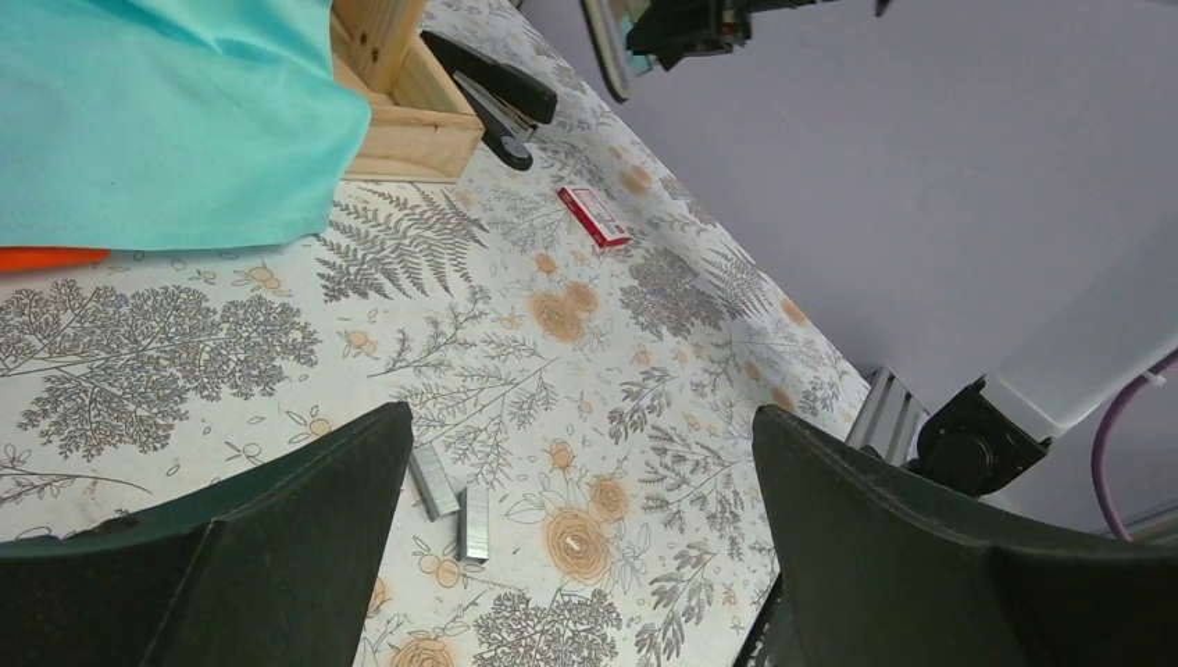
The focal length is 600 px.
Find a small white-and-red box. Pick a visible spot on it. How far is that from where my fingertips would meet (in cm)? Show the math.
Where the fingertips would meet: pixel (583, 415), depth ≈ 14.9 cm
Small white-and-red box: pixel (578, 198), depth ≈ 54.9 cm
Forward = object depth − fingertip depth = 54.9 − 14.9 = 40.0 cm
Right of the fingertips ≈ -1.0 cm
Down from the fingertips ≈ -14.9 cm
Total distance = √(forward² + right² + down²) = √(40.0² + (-1.0)² + (-14.9)²) = 42.7 cm
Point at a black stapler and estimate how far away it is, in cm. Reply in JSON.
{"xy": [513, 100], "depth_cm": 51.5}
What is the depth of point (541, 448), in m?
0.35
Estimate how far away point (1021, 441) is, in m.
0.39
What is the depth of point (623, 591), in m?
0.32
